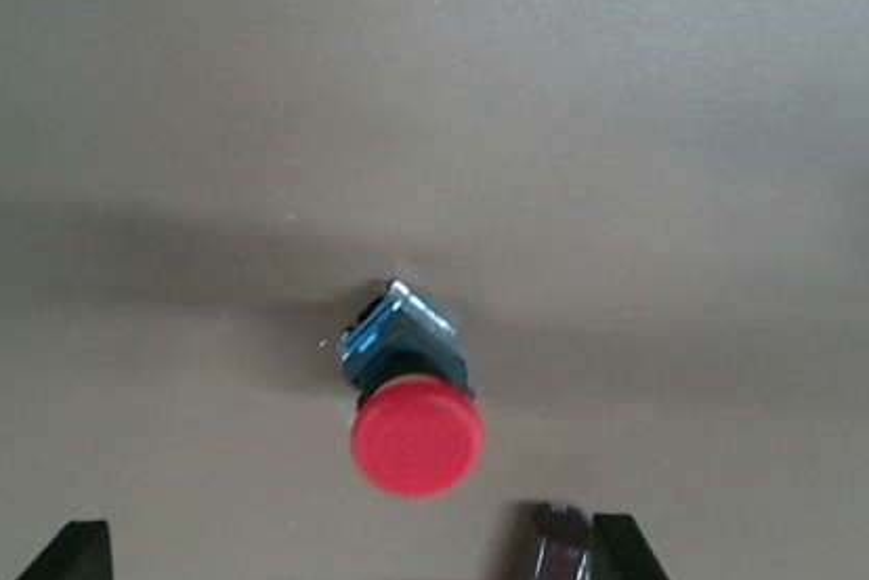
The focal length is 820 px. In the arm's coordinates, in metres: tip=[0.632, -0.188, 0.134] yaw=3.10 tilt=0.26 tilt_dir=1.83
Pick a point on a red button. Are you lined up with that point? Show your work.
Red button: at (416, 438)
Where the gripper would land: (348, 278)
Offset right in the picture ≈ 0.018 m
Offset up in the picture ≈ -0.018 m
Picture right, in the arm's axes = (cos(yaw), sin(yaw)) = (cos(3.10), sin(3.10)) = (-0.999, 0.042)
Picture up, in the arm's axes = (-sin(yaw), cos(yaw)) = (-0.042, -0.999)
Move = offset right × picture right + offset up × picture up = 0.018 × (-0.999, 0.042) + (-0.018) × (-0.042, -0.999) = (-0.017, 0.019) m
Target = tip + move = (0.632, -0.188) + (-0.017, 0.019) = (0.615, -0.169) m
Distance to move = √((-0.017)² + 0.019²) = 0.025 m
Lined up (within 0.02 m)? 0.025 ≥ 0.02, so no
